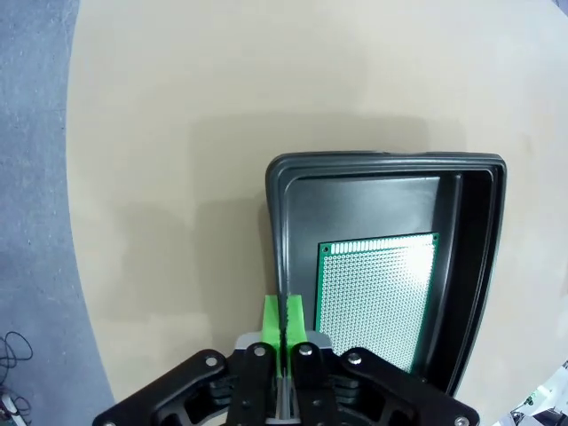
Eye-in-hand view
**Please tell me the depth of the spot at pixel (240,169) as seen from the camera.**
approximately 14.7 cm

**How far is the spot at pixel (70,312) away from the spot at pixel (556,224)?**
approximately 129.5 cm

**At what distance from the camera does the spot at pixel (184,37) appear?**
approximately 12.5 cm

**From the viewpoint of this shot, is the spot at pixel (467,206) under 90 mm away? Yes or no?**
no

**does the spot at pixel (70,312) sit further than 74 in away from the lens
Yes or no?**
no

